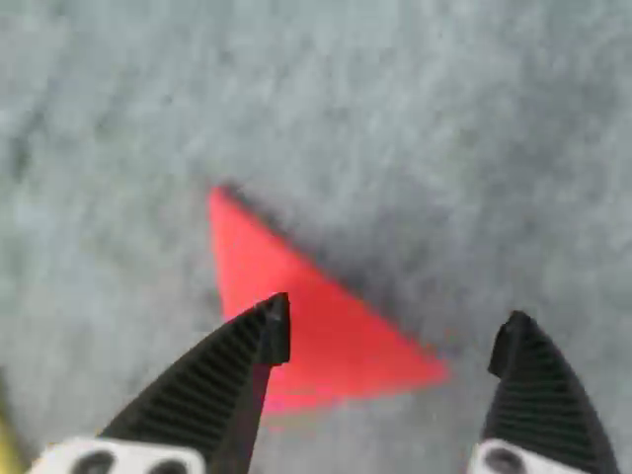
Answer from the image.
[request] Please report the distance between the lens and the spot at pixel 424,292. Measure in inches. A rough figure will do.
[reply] 6 inches
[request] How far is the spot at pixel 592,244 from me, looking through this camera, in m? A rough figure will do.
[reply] 0.15 meters
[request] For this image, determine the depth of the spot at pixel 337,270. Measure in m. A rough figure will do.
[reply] 0.14 meters
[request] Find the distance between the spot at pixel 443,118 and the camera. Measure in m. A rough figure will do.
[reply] 0.14 meters
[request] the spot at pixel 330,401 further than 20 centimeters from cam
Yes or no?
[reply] No
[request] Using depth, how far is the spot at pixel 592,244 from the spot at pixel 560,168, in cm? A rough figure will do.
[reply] 3 centimeters
